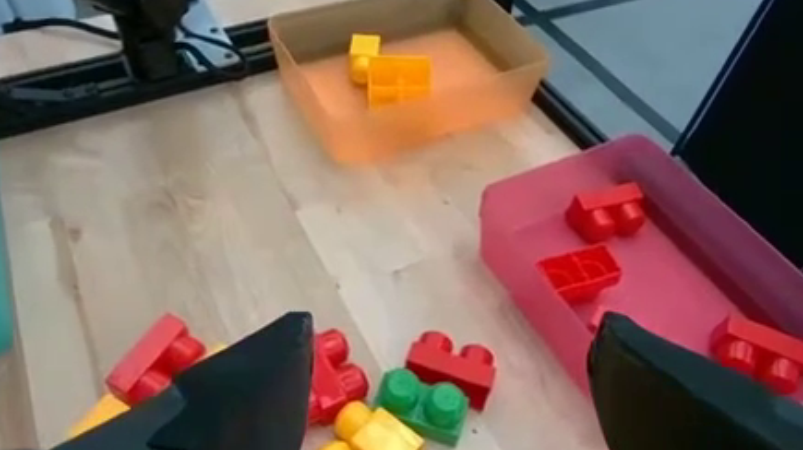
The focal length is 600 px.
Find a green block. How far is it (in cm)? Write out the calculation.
Location: (427, 408)
Opposite edges: (379, 392), (464, 419)
Apparent span = sqrt((464 - 379)^2 + (419 - 392)^2) = 89 px
Physical span ≈ 6.0 cm
Distance = focal length * physical span / apparent span = 600 * 6.0 / 89 = 40.4 cm
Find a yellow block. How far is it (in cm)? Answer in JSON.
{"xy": [383, 439], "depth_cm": 38.8}
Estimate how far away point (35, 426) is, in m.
0.410
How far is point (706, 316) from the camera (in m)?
0.495
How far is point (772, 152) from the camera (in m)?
1.523
